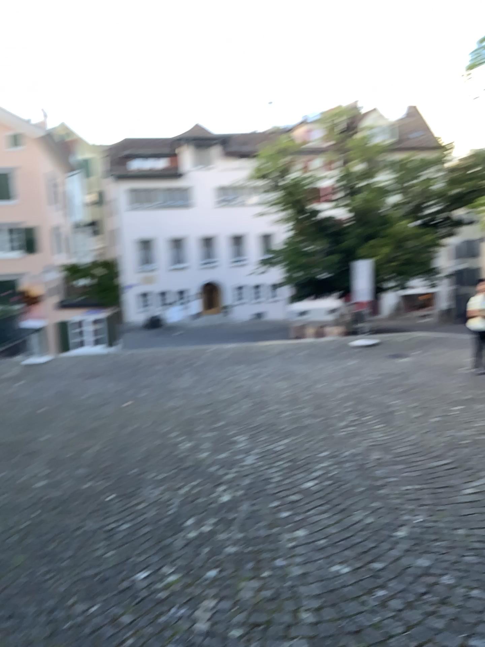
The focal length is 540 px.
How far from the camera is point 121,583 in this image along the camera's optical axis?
2.60 m

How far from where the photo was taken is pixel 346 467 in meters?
4.13

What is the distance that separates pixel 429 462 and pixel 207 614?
7.97 ft

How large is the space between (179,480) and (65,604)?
5.44 feet

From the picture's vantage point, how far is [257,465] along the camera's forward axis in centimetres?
435

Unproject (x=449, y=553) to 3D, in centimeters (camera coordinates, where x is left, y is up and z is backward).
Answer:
(-103, -117, -267)

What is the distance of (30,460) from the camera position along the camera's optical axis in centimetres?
490

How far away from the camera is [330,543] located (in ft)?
9.37

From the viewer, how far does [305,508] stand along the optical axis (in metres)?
3.37

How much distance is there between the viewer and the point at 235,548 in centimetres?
286

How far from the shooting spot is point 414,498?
3434 millimetres

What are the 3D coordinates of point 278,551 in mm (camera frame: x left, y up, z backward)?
(-189, -1215, -2803)

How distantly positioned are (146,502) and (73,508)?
19.5 inches

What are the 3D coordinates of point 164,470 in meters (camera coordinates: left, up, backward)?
(0.62, -1.23, -4.35)

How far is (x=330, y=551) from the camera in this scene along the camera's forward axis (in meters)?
2.77
